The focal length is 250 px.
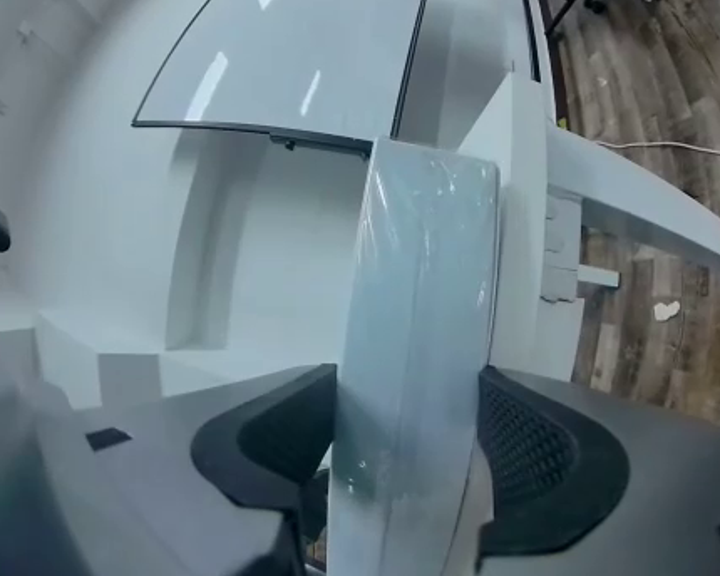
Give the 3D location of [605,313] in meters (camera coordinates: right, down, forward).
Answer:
(0.892, 0.138, 0.682)

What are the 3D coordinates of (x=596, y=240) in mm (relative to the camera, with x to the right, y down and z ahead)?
(939, -159, 729)

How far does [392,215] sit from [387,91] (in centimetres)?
70.1

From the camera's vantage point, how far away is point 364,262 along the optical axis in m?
0.092

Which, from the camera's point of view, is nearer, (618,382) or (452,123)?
(618,382)

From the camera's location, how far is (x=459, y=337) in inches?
3.65

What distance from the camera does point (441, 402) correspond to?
9.4 cm

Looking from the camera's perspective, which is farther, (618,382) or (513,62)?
(513,62)

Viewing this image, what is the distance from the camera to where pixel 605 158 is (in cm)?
11.5

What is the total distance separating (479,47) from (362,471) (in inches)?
59.65

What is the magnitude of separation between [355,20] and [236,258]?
3.040ft

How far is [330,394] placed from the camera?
0.097 metres

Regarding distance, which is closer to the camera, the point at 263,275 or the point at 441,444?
the point at 441,444

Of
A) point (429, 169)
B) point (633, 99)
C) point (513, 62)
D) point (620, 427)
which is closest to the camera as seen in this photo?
point (620, 427)

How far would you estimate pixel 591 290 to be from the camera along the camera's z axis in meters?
0.726

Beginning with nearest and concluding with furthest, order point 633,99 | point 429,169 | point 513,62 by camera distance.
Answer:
1. point 429,169
2. point 633,99
3. point 513,62

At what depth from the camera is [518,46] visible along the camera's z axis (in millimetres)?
775

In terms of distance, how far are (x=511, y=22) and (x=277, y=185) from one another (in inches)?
60.55

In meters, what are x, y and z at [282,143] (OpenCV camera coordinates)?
(-0.221, -0.373, 0.608)

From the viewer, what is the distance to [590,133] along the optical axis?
2.181 feet

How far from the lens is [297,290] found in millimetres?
923

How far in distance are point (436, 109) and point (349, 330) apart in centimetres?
109.9

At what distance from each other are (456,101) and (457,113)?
0.062 m
